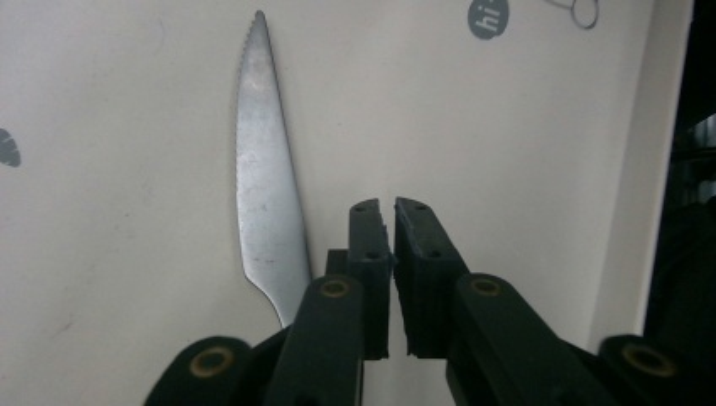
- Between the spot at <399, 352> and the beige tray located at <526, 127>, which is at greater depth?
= beige tray located at <526, 127>
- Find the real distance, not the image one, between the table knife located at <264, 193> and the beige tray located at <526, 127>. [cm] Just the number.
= 11.0
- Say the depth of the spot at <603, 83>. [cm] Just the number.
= 16.6
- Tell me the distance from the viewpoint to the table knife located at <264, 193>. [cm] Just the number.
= 12.7
